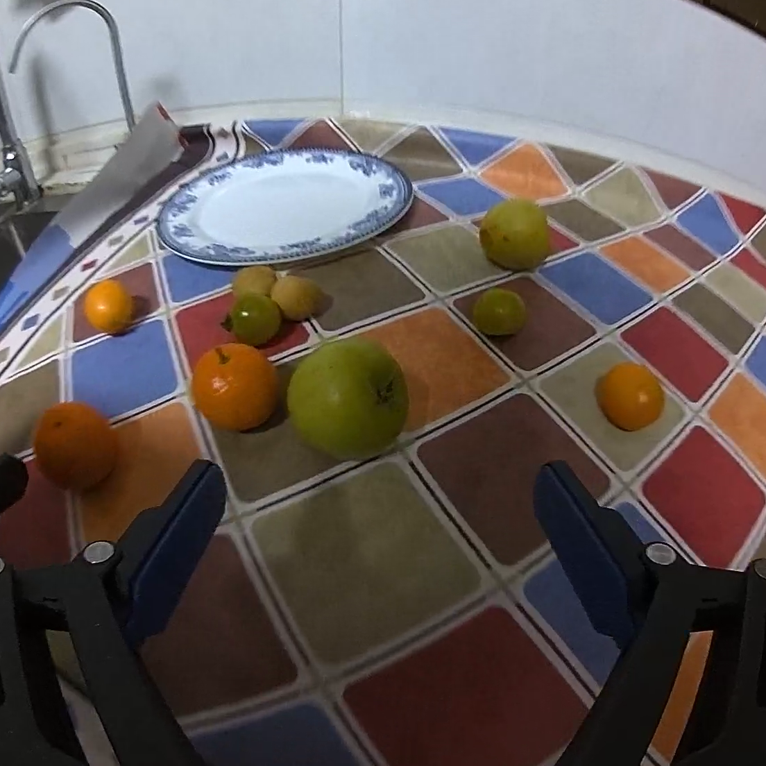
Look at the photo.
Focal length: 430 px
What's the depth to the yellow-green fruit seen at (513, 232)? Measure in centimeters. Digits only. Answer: 25.8
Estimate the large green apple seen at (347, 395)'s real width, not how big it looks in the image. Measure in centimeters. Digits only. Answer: 4.8
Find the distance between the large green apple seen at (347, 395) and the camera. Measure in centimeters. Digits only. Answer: 15.6
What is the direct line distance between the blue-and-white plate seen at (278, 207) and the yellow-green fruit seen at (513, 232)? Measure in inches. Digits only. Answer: 7.8
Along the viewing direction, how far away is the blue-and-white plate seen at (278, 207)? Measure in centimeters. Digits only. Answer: 34.5
